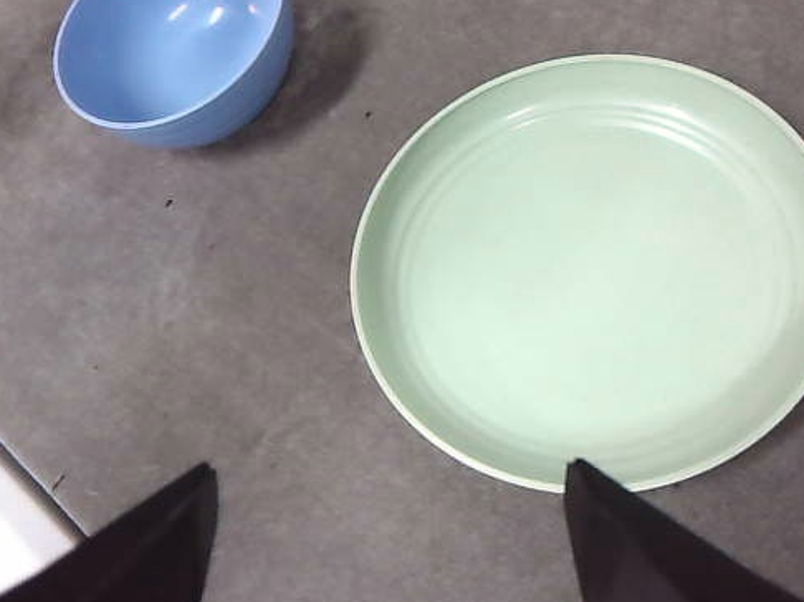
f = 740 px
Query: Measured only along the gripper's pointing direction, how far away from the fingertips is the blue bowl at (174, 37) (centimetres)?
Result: 37.0 cm.
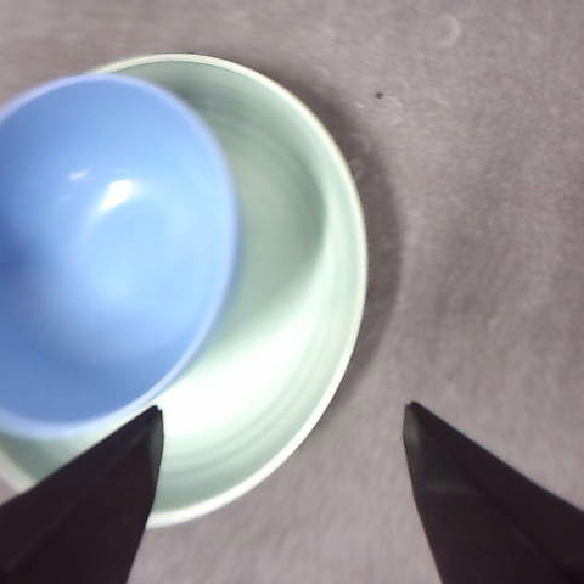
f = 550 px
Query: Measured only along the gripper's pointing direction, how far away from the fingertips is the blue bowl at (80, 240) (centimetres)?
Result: 15.7 cm.
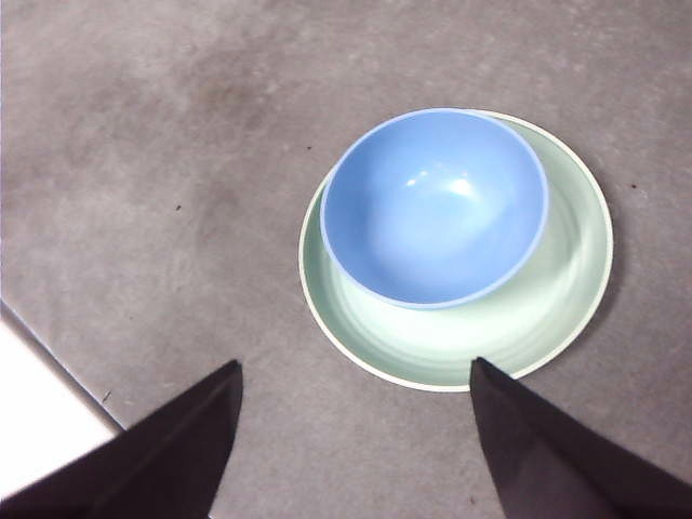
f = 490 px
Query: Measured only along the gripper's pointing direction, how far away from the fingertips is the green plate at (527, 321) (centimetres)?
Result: 16.7 cm.
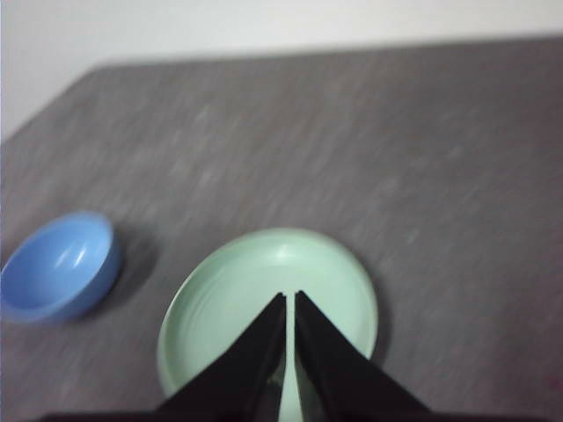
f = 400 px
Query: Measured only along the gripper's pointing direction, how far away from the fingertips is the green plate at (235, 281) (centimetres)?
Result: 25.5 cm.
